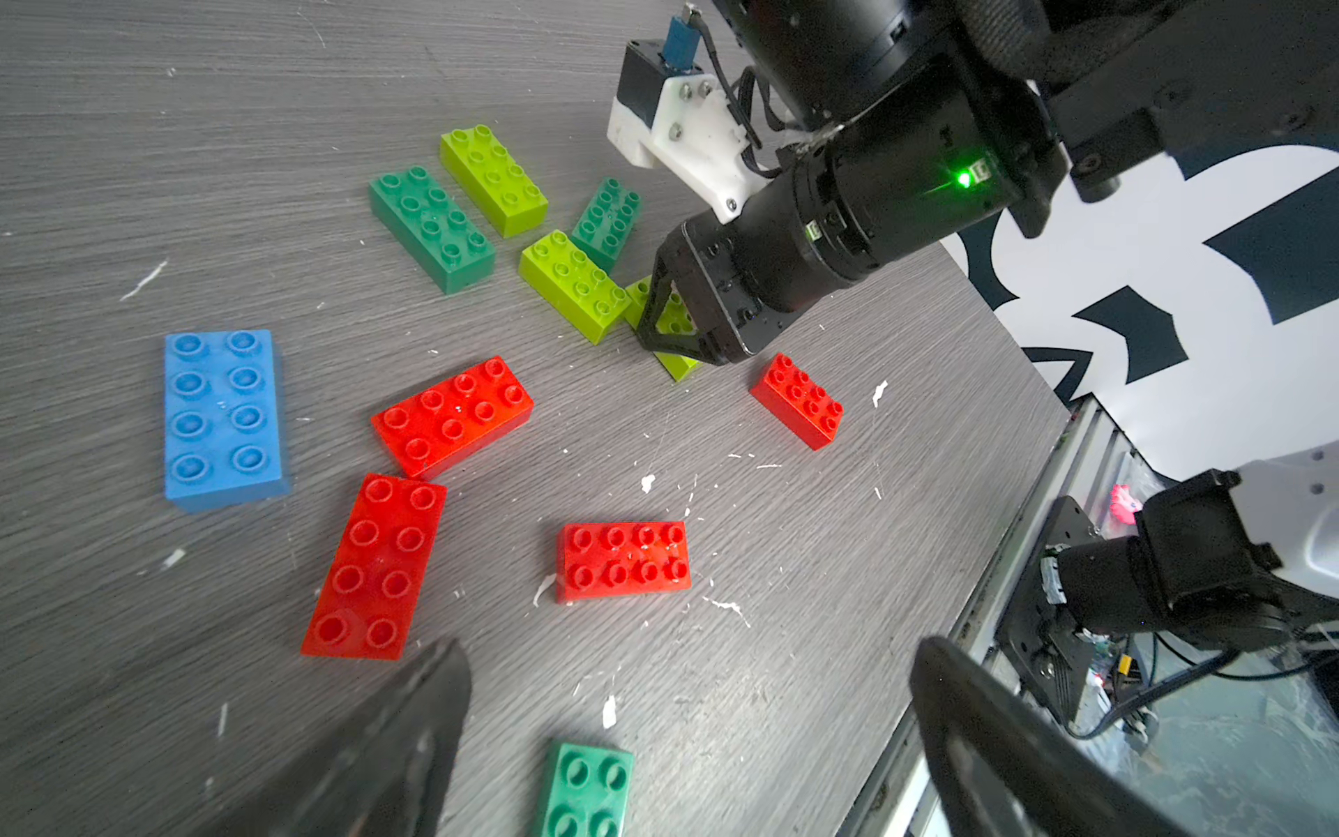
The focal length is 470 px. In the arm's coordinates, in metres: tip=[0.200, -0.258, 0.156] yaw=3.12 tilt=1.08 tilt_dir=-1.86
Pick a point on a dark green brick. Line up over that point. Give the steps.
Dark green brick: pixel (587, 789)
Going straight down, the gripper lands at: (538, 689)
Gap right in the image: about 0.020 m
Gap up in the image: about -0.032 m
Image right, in the arm's axes = (cos(yaw), sin(yaw)) = (cos(3.12), sin(3.12)) = (-1.000, 0.022)
Image up, in the arm's axes = (-sin(yaw), cos(yaw)) = (-0.022, -1.000)
Move = gap right * image right + gap up * image up = 0.020 * (-1.000, 0.022) + (-0.032) * (-0.022, -1.000) = (-0.019, 0.032) m
New position = tip + move = (0.200, -0.258) + (-0.019, 0.032) = (0.181, -0.226) m
Distance to move = sqrt((-0.019)^2 + 0.032^2) = 0.037 m
Lined up before moving (within 0.02 m)? 0.037 >= 0.02, so no
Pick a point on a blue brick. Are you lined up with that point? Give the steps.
Blue brick: pixel (222, 416)
Going straight down, the gripper lands at: (538, 689)
Gap right in the image: about -0.136 m
Gap up in the image: about 0.083 m
Image right, in the arm's axes = (cos(yaw), sin(yaw)) = (cos(3.12), sin(3.12)) = (-1.000, 0.022)
Image up, in the arm's axes = (-sin(yaw), cos(yaw)) = (-0.022, -1.000)
Move = gap right * image right + gap up * image up = -0.136 * (-1.000, 0.022) + 0.083 * (-0.022, -1.000) = (0.134, -0.086) m
New position = tip + move = (0.200, -0.258) + (0.134, -0.086) = (0.334, -0.344) m
Distance to move = sqrt(0.134^2 + (-0.086)^2) = 0.159 m
Lined up (within 0.02 m)? 0.159 >= 0.02, so no
